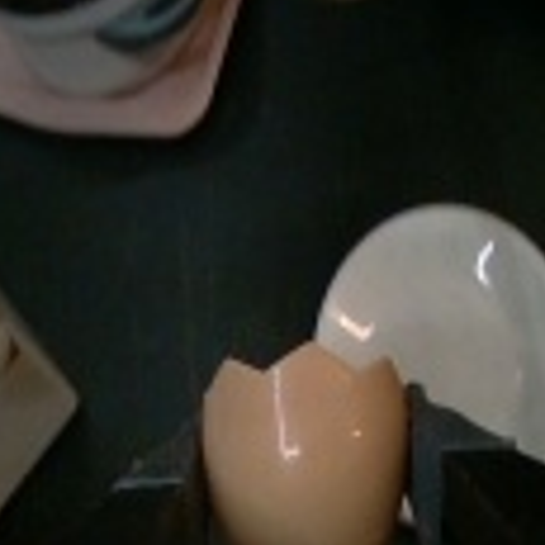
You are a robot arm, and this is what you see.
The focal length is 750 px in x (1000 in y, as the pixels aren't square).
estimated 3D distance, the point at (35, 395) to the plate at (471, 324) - 0.168 metres
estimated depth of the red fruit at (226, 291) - No red fruit in this image
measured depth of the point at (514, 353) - 0.281 metres
